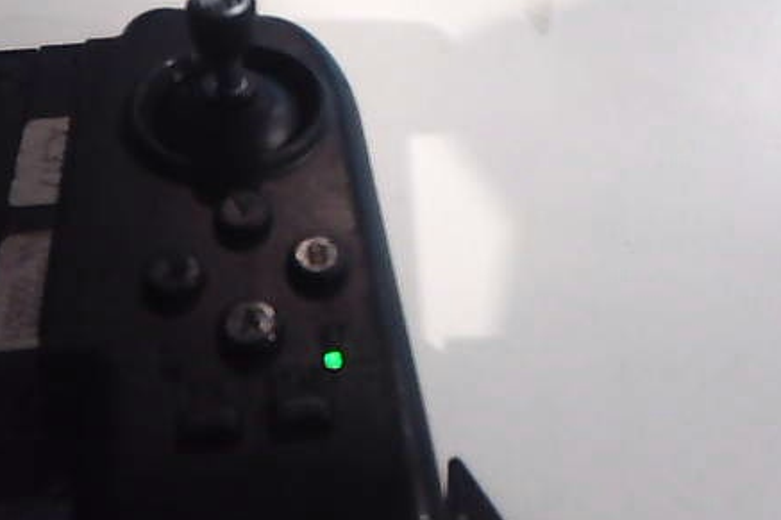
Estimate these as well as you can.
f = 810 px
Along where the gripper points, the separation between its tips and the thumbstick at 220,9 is four centimetres.
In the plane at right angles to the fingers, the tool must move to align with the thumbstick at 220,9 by one centimetre left and four centimetres up.
